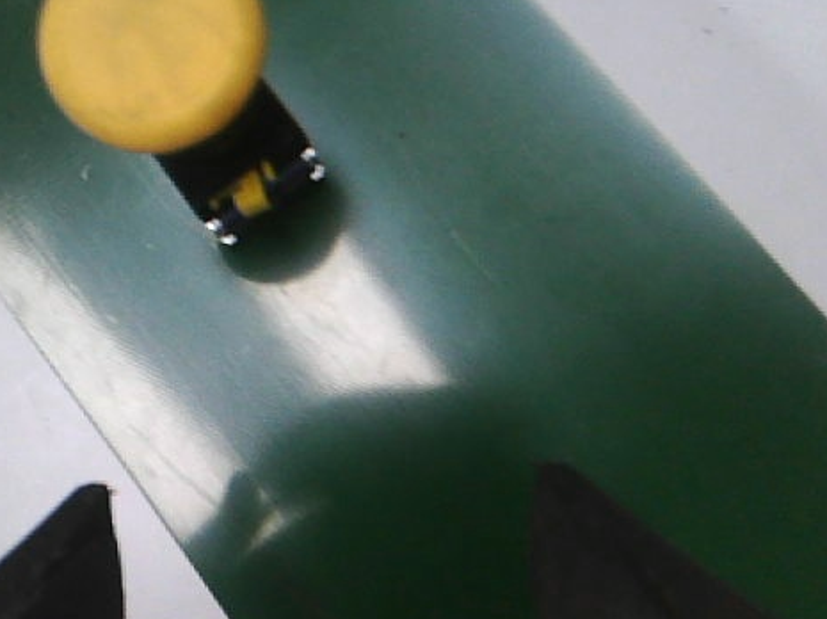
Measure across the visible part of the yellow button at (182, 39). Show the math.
Physical size ≈ 3.7 cm
Edge pixels: (38, 39), (265, 39)
Size in the image = 265 - 38 = 227 px
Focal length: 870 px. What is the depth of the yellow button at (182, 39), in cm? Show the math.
Distance from the camera = focal length · physical size / size in the image = 870 · 3.7 / 227 = 14.2 cm
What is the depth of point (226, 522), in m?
0.202
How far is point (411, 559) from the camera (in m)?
0.196
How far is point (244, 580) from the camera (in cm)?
20.0
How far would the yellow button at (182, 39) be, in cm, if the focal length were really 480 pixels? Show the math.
Distance from the camera = focal length · physical size / size in the image = 480 · 3.7 / 227 = 7.8 cm
